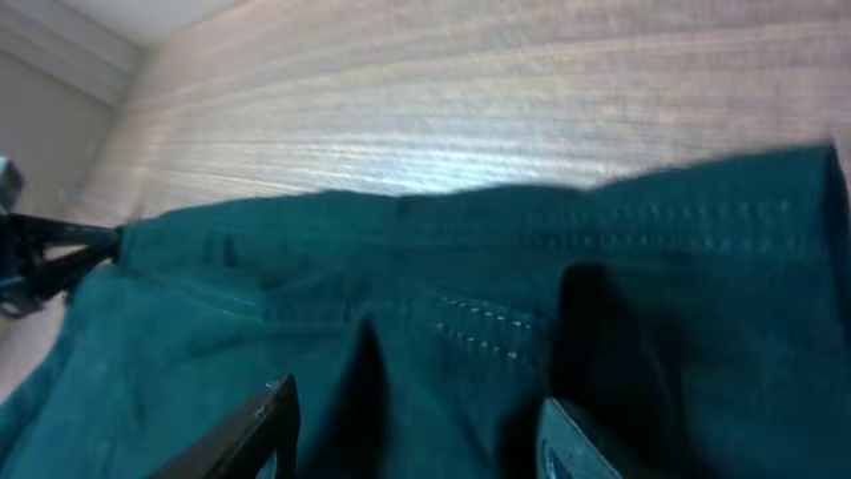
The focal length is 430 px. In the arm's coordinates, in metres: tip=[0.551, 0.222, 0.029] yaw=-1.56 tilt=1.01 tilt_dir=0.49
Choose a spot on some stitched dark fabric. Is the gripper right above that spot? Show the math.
Stitched dark fabric: pixel (640, 297)
Spot straight below the gripper: (499, 405)
Offset right in the image ≈ 0.042 m
Offset up in the image ≈ 0.024 m
Image right, in the arm's axes = (cos(yaw), sin(yaw)) = (cos(-1.56), sin(-1.56)) = (0.011, -1.000)
Image up, in the arm's axes = (-sin(yaw), cos(yaw)) = (1.000, 0.011)
Move = offset right * image right + offset up * image up = 0.042 * (0.011, -1.000) + 0.024 * (1.000, 0.011) = (0.024, -0.042) m
Goal = tip + move = (0.551, 0.222) + (0.024, -0.042) = (0.575, 0.180) m
Distance to move = sqrt(0.024^2 + (-0.042)^2) = 0.048 m
Lined up (within 0.02 m)? 0.048 >= 0.02, so no
